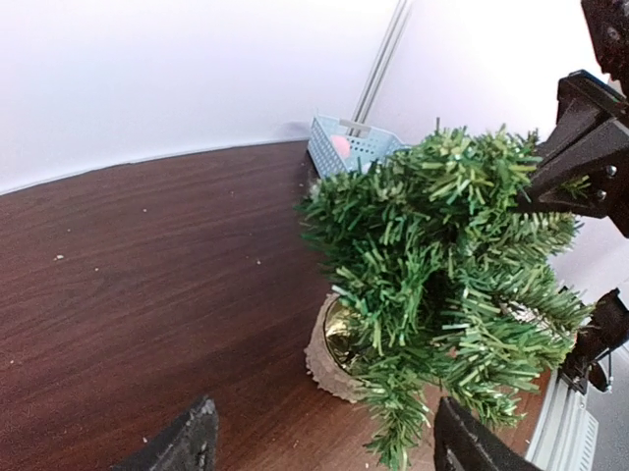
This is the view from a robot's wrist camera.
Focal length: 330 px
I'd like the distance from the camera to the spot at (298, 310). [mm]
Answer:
375mm
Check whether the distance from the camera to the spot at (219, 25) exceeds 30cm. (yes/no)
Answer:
Yes
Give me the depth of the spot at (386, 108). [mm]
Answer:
847mm
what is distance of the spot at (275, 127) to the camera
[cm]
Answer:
71.6cm
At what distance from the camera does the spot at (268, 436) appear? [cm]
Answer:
25.4cm
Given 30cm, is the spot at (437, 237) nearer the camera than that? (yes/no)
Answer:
Yes
